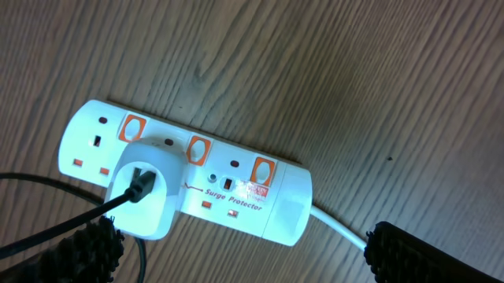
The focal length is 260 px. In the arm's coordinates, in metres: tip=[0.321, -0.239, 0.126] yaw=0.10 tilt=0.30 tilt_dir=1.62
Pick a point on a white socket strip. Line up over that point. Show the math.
White socket strip: at (244, 189)
Spot straight below the gripper: (247, 166)
Offset right in the image ≈ -0.003 m
Offset up in the image ≈ -0.019 m
Image right, in the arm's axes = (cos(yaw), sin(yaw)) = (cos(0.10), sin(0.10)) = (0.995, 0.100)
Image up, in the arm's axes = (-sin(yaw), cos(yaw)) = (-0.100, 0.995)
Move = offset right * image right + offset up * image up = -0.003 * (0.995, 0.100) + (-0.019) * (-0.100, 0.995) = (-0.001, -0.019) m
Target = tip + move = (0.321, -0.239) + (-0.001, -0.019) = (0.320, -0.258) m
Distance to move = sqrt((-0.001)^2 + (-0.019)^2) = 0.019 m
Lined up already (within 0.02 m)? 0.019 < 0.02, so yes
